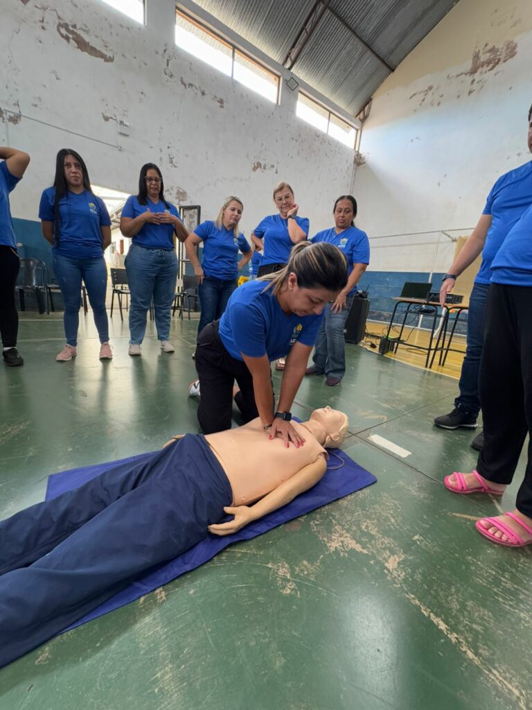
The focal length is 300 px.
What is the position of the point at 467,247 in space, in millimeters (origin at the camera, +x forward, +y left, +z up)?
(1684, -1147, 610)

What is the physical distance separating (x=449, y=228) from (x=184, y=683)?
8.41m

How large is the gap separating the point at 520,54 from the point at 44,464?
31.9 ft

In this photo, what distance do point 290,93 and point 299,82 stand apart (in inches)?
16.3

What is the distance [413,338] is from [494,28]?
21.6 feet

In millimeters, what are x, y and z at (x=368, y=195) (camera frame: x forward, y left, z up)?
(8508, -2964, 4600)

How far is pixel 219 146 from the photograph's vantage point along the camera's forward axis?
609cm

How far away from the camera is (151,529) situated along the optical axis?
30.9 inches

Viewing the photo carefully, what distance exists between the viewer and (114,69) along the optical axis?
476 cm

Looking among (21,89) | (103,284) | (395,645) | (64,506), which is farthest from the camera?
(21,89)

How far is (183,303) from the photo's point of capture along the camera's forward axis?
5.85 m

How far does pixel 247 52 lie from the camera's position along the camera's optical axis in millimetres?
6152

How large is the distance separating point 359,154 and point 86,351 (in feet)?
30.9

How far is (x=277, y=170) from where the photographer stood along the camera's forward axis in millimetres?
7094

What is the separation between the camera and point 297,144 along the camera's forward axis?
23.9 feet

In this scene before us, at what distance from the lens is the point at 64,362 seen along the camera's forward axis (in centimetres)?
248

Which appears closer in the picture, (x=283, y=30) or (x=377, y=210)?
(x=283, y=30)

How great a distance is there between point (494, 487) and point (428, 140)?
28.6ft

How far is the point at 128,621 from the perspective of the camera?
71 cm

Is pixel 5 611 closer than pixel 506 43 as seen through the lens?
Yes

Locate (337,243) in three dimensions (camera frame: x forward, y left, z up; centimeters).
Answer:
(254, -61, 96)

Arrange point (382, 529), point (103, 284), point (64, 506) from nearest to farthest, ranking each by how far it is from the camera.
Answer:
1. point (64, 506)
2. point (382, 529)
3. point (103, 284)

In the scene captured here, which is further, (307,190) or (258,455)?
(307,190)
